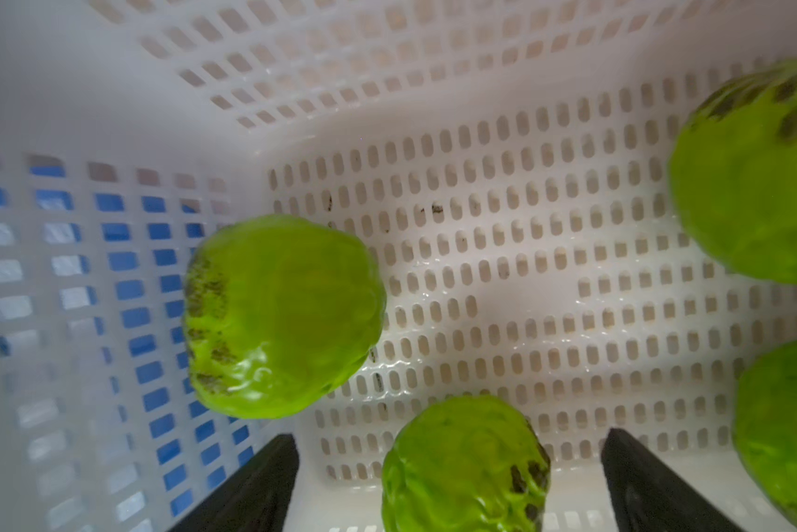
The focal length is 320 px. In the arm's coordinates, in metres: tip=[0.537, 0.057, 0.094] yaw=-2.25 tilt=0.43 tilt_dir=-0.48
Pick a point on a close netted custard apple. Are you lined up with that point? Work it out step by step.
Close netted custard apple: at (286, 297)
Where the gripper would land: (458, 371)
Offset right in the image ≈ -0.054 m
Offset up in the image ≈ 0.044 m
Image right, in the arm's axes = (cos(yaw), sin(yaw)) = (cos(-2.25), sin(-2.25)) = (-0.628, -0.778)
Image up, in the arm's axes = (-sin(yaw), cos(yaw)) = (0.778, -0.628)
Move = offset right · image right + offset up · image up = -0.054 · (-0.628, -0.778) + 0.044 · (0.778, -0.628) = (0.068, 0.014) m
New position = tip + move = (0.537, 0.057) + (0.068, 0.014) = (0.605, 0.071) m
Distance to move = √(0.068² + 0.014²) = 0.069 m
Lined up (within 0.02 m)? 0.069 ≥ 0.02, so no
